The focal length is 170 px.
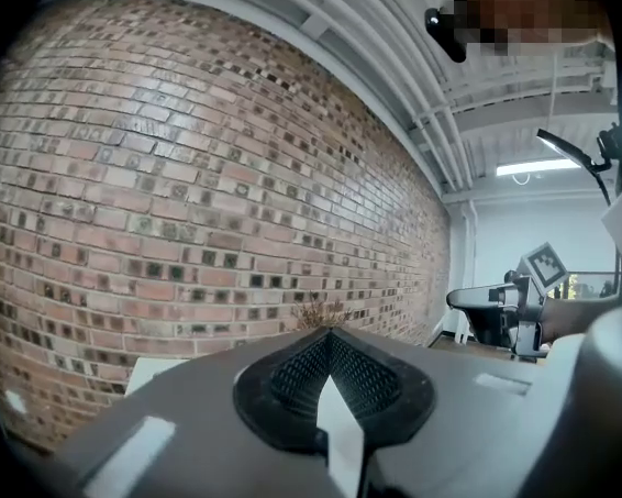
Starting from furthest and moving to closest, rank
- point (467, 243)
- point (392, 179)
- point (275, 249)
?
point (467, 243) > point (392, 179) > point (275, 249)

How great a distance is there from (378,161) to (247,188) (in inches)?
37.44

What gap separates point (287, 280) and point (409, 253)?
1.169 m

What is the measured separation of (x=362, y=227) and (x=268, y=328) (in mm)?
705

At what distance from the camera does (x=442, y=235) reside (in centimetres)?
214.5

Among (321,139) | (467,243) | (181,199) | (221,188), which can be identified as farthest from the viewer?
(467,243)

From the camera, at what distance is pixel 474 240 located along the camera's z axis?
2.098 metres

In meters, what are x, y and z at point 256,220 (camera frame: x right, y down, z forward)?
(-0.193, -0.101, 0.576)

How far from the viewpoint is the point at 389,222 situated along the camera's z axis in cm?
110.8

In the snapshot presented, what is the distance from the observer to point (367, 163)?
966mm

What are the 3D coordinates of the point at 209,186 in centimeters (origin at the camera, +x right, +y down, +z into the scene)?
(-33.0, -20.1, 48.1)

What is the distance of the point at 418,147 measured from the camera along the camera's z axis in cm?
158.6

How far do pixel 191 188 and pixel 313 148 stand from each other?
547mm

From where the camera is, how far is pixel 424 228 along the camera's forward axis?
1.588 meters

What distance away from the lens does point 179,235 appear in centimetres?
43.6

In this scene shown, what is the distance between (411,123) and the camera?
1571 millimetres

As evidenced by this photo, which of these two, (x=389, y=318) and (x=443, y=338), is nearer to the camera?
(x=389, y=318)

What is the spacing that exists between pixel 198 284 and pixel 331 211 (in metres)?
0.620

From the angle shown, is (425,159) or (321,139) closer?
(321,139)

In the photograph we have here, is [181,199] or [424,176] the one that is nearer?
[181,199]

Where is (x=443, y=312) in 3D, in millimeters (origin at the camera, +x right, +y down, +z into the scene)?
(2382, 1170, 2364)

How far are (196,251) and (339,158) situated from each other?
781mm

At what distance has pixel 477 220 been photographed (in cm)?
211.7
